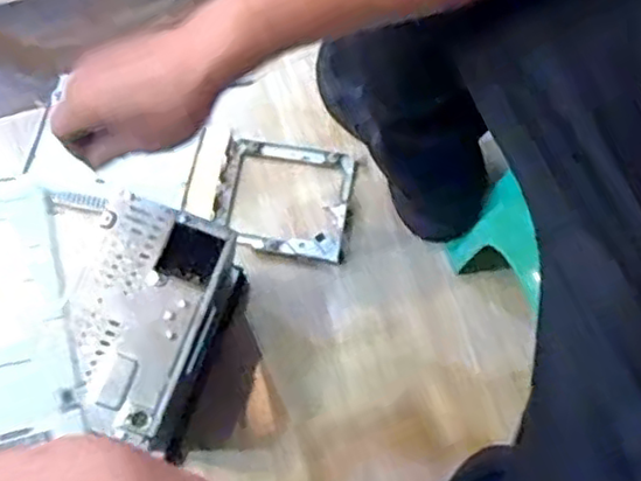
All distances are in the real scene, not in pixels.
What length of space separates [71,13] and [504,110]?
0.641 meters

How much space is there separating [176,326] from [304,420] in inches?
8.57

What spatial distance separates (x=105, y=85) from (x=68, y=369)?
0.655 feet

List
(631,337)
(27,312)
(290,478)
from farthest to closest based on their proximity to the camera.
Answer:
(290,478) > (631,337) > (27,312)

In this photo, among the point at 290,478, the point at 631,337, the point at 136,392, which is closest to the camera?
the point at 631,337

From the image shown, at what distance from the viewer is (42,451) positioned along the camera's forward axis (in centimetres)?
24.7

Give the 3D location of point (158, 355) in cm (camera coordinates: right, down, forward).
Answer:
(-12.1, 8.6, 55.0)

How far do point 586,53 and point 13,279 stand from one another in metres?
0.308

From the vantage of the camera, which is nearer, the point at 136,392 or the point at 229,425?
the point at 136,392

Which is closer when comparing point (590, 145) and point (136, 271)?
point (590, 145)

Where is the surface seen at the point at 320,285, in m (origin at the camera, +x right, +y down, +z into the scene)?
(0.000, 0.046, 0.757)

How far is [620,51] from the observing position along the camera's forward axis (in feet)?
1.271

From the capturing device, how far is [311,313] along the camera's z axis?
2.463 feet

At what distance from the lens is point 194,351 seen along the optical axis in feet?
1.833

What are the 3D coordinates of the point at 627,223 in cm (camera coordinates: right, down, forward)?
(15.8, -0.9, 37.9)

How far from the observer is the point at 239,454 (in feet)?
2.314

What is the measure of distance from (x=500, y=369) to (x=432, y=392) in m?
0.070

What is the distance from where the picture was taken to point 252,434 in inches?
28.04

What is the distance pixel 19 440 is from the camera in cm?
28.3

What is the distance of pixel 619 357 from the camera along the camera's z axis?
36.6 cm

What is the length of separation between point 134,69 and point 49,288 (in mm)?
177

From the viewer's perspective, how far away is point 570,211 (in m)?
0.391

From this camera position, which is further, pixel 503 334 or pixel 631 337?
pixel 503 334
